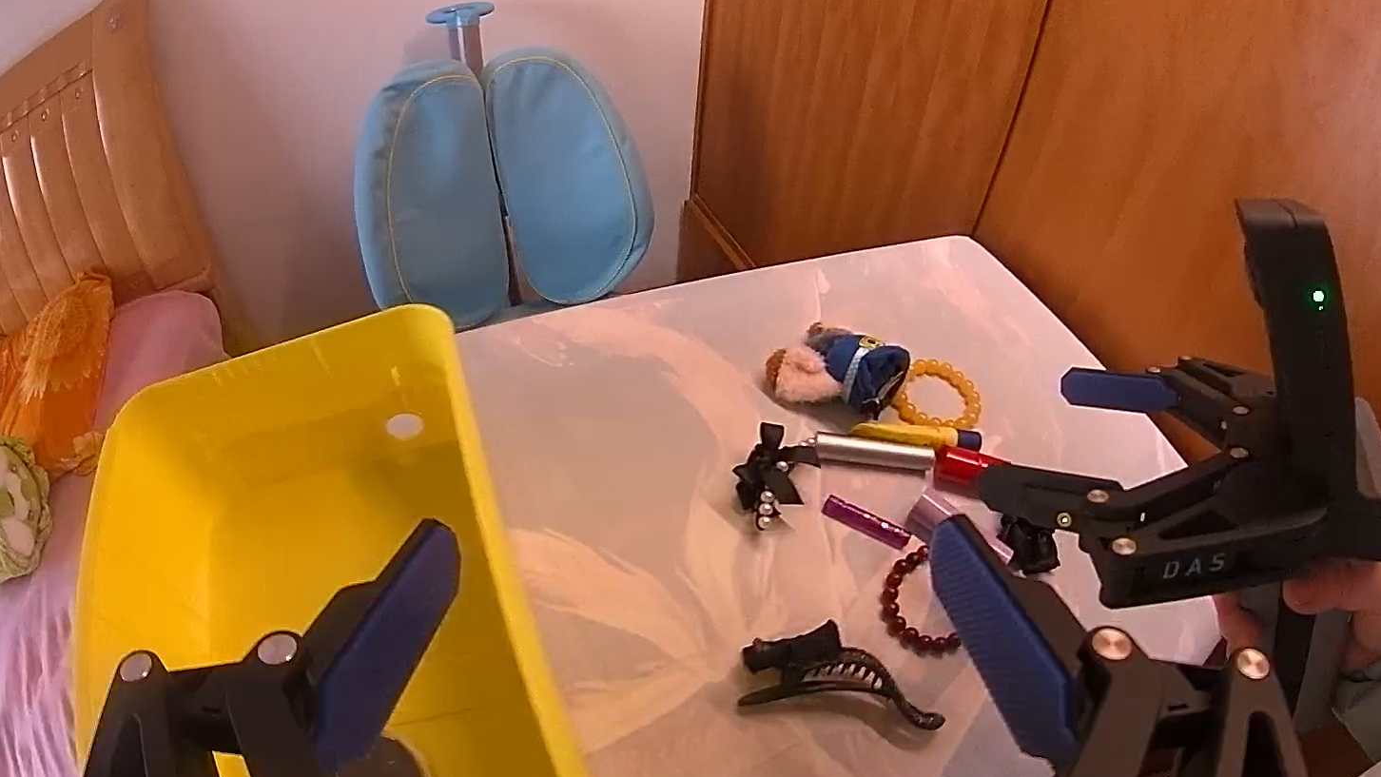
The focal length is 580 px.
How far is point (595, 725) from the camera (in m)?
0.253
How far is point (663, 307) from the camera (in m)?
0.478
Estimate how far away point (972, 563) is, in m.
0.094
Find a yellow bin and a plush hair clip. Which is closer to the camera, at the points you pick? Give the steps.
Yellow bin: pixel (258, 484), depth ≈ 31.2 cm
Plush hair clip: pixel (839, 363), depth ≈ 39.3 cm
Comparison: 31.2 < 39.3
Closer: yellow bin
